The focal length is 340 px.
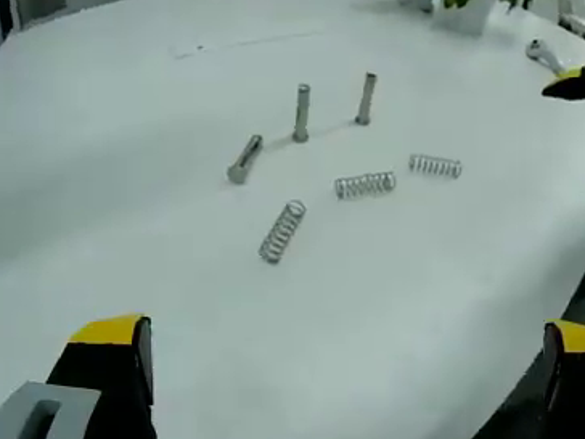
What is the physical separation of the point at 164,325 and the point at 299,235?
11.9cm

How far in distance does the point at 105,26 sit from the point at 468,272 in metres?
0.843

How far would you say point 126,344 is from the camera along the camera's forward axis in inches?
3.35

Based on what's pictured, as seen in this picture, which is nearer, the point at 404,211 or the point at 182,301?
the point at 182,301

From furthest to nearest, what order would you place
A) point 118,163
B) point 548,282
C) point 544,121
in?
point 544,121 → point 118,163 → point 548,282

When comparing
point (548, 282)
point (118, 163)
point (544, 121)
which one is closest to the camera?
point (548, 282)

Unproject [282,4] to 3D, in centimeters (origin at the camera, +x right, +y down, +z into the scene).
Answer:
(-4.6, -52.3, 72.0)

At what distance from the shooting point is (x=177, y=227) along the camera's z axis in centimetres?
25.8

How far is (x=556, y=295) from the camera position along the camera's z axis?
21.2 centimetres

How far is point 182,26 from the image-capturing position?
58.3cm

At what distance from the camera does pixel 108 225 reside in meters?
0.255

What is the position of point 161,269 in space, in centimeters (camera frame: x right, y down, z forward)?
(-9.5, 3.8, 23.3)

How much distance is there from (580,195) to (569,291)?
15.7cm

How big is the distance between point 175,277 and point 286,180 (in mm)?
128

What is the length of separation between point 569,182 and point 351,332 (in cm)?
32.6

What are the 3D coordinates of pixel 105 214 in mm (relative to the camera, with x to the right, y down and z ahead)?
(-162, 2, 263)

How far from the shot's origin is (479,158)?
330 mm

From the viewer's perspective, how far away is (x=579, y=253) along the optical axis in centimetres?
23.7

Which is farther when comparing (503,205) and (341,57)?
(341,57)

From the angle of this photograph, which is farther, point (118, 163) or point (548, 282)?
point (118, 163)

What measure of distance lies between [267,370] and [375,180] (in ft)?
0.600

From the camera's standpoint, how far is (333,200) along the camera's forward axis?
0.927 feet

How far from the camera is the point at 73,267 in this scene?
226 millimetres
